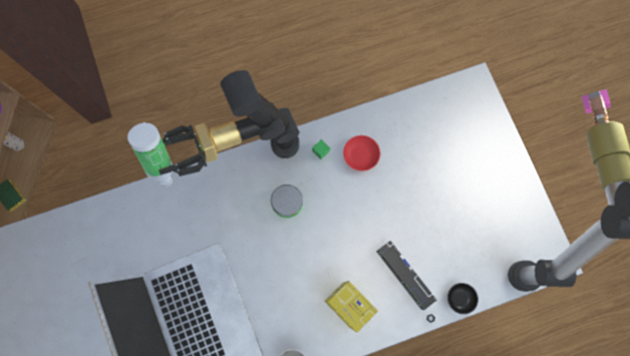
how far is it pixel (162, 331) to the laptop at (175, 328) About 0.03 m, straight-line.
Depth estimate for the laptop at (175, 328), please. About 1.23 m from the camera.
Along the viewing direction, how far away is the bowl at (462, 298)? 1.28 m.
I want to know how far pixel (153, 330) is from the camera. 1.19 m or so.
Compute the depth of the bottle at (150, 151) in camera coordinates. It's 0.98 m away.
How far away does pixel (389, 251) sit from the point where this was shot? Approximately 1.26 m.
How far into the scene is pixel (162, 331), counting from the camera? Around 1.22 m.
